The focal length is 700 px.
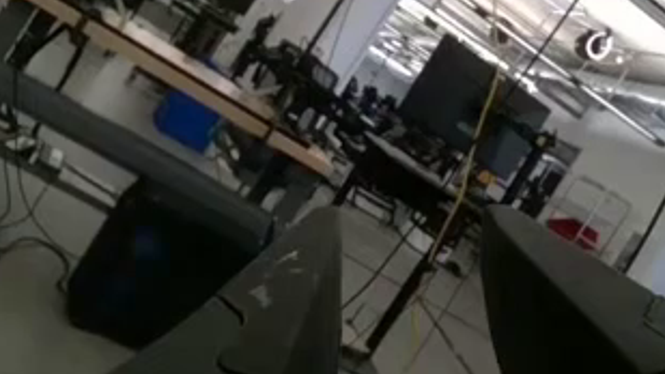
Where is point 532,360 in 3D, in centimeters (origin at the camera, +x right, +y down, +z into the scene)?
(2.5, 2.1, 8.7)

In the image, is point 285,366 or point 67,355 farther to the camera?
point 67,355

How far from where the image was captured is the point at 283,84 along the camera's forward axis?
2.79m

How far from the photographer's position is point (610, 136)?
179.99 inches

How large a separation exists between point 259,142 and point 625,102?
2.94m

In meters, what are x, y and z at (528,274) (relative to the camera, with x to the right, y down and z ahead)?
(0.024, 0.010, 0.085)

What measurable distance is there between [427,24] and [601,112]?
138.3 centimetres

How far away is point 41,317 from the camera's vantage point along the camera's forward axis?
6.935 feet

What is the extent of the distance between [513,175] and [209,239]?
3.853ft

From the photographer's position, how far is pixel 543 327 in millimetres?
82

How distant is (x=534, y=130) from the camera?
103.29 inches

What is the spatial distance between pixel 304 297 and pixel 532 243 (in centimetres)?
3.2

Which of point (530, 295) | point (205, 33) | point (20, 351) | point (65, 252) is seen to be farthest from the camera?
point (205, 33)

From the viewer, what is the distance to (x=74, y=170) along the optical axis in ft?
8.56

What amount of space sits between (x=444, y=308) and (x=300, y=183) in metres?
2.77

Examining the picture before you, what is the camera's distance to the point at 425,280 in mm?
2982

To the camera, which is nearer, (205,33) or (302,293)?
(302,293)

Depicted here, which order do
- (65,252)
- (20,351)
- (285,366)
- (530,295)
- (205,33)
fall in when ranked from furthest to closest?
(205,33) → (65,252) → (20,351) → (530,295) → (285,366)

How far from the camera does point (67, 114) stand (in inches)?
84.72

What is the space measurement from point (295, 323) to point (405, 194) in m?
2.63

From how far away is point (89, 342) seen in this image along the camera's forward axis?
2.16 meters

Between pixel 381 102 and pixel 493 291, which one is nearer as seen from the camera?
pixel 493 291

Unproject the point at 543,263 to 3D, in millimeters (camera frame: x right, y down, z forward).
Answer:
(25, 9, 83)
